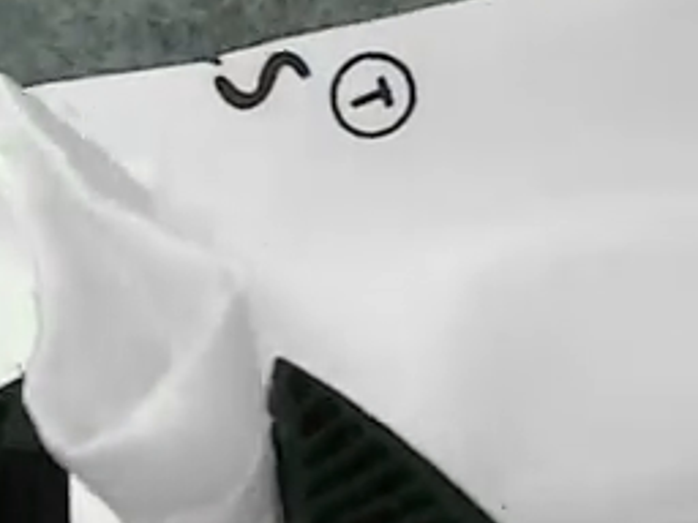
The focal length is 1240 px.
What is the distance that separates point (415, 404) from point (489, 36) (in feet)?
0.174

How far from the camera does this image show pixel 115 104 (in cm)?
17.3

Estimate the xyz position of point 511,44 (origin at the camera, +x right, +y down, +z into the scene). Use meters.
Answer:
(0.023, -0.031, 0.181)

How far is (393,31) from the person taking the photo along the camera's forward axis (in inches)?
7.08

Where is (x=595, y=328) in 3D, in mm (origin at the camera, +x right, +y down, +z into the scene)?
(32, 9, 176)

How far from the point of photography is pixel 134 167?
0.170 m

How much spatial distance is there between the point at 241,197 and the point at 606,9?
5.9cm

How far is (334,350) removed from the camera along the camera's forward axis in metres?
0.171

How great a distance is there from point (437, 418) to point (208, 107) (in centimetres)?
5.2

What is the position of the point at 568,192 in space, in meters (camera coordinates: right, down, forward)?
(0.029, -0.010, 0.176)

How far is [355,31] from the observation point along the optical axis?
0.179 m

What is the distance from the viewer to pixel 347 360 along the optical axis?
0.560 feet

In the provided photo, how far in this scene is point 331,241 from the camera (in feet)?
0.563

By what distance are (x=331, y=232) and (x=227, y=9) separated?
3.6 cm

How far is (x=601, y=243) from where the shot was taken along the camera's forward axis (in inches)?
6.94

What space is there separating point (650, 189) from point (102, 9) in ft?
0.259

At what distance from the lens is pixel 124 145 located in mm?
171
